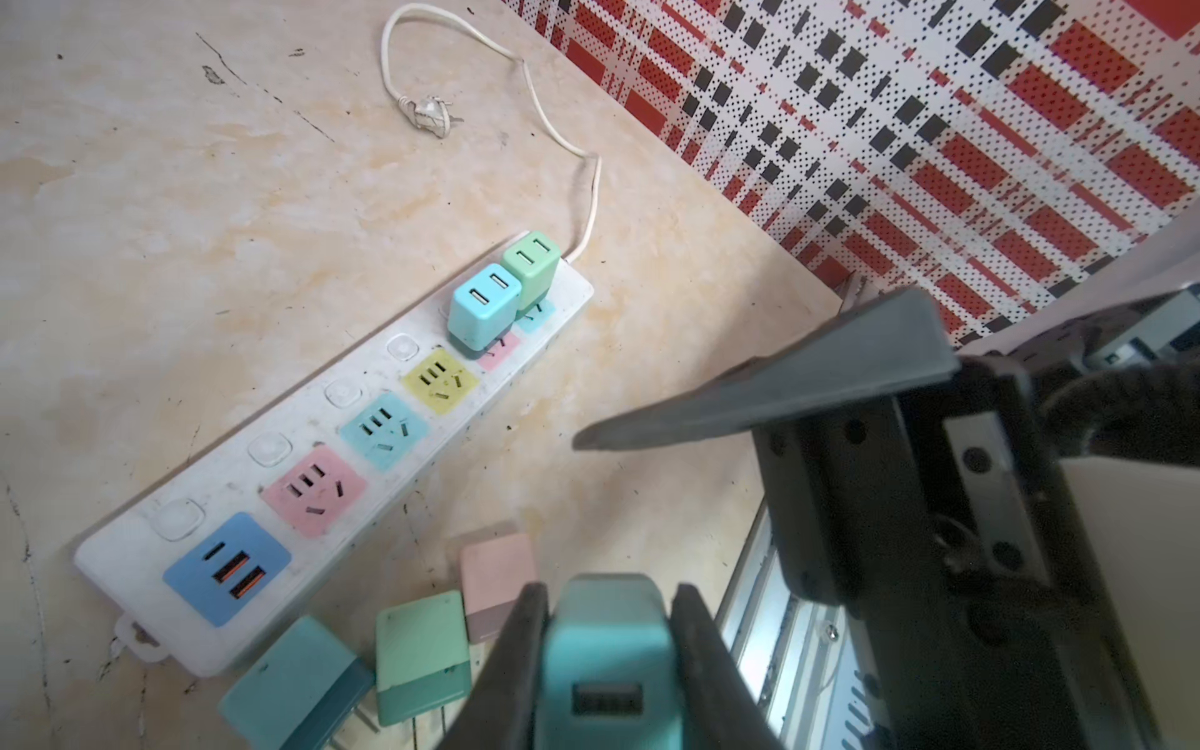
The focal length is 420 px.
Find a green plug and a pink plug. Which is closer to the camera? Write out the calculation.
Green plug: pixel (422, 656), depth ≈ 20.1 cm
Pink plug: pixel (497, 578), depth ≈ 22.9 cm
Comparison: 20.1 < 22.9
Answer: green plug
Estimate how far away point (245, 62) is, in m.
0.362
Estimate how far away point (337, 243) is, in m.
0.316
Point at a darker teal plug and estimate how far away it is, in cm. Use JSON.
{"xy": [292, 682], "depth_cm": 18.2}
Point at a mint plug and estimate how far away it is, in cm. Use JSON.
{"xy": [532, 262], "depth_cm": 27.6}
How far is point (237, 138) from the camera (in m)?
0.326
